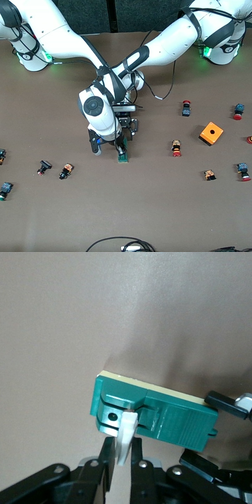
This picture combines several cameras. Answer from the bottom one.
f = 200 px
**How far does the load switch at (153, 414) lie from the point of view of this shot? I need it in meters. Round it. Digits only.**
0.18

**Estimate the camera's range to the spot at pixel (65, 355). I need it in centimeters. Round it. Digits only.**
22

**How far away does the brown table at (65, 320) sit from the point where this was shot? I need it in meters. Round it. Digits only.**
0.21

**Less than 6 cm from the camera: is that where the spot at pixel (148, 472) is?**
No.

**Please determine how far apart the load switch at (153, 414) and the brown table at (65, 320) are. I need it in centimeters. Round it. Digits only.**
13

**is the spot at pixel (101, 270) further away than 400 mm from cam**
No.

